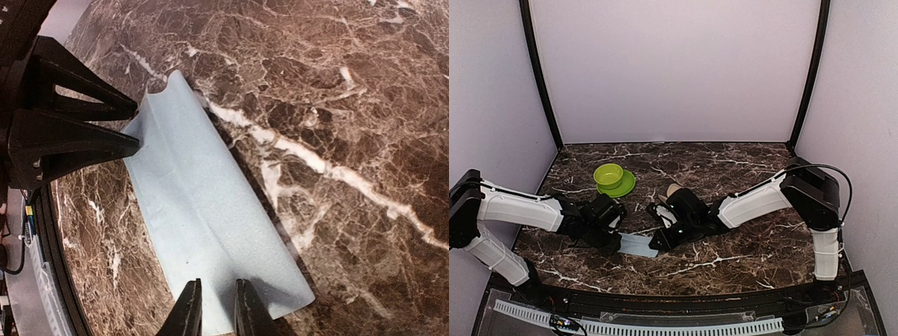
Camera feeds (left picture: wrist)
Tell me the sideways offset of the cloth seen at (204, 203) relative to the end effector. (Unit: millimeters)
7 millimeters left
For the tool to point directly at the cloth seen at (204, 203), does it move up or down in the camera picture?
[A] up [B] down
[A]
